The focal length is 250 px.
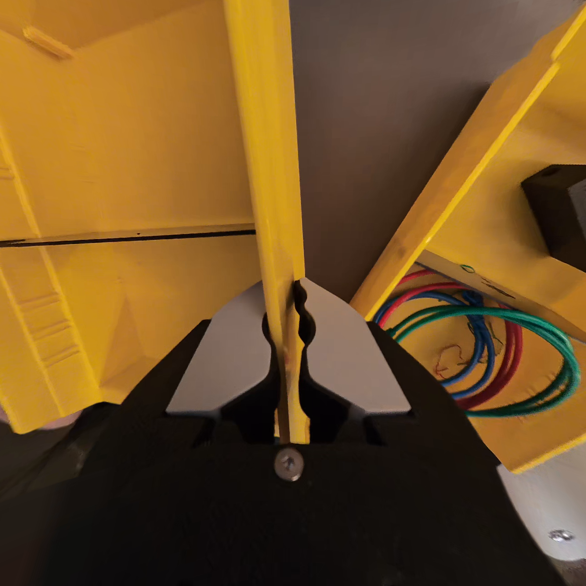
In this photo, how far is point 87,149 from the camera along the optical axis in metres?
0.190

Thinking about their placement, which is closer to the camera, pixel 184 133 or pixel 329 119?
pixel 184 133

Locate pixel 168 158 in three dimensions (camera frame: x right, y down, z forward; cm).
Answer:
(-9.0, -9.7, 17.7)

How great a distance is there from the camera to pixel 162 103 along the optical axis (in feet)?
0.550

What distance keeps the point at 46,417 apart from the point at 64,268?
0.387ft

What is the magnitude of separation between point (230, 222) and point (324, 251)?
12.9 cm

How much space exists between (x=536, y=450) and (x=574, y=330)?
0.114m

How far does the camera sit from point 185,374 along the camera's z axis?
0.074 metres

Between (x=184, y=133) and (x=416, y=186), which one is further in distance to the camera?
(x=416, y=186)

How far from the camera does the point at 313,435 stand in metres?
0.193

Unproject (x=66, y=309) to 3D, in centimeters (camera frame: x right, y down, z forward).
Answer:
(-18.4, 1.4, 20.0)

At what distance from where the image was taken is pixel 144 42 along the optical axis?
0.160 meters

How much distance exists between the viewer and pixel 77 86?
0.178m

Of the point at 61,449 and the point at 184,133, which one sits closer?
the point at 184,133

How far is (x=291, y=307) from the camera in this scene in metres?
0.125

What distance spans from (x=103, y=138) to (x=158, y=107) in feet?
0.179

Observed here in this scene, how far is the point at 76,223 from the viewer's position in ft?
0.629

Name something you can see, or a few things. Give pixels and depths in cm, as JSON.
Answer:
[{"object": "dark block", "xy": [561, 206], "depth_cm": 18.5}]
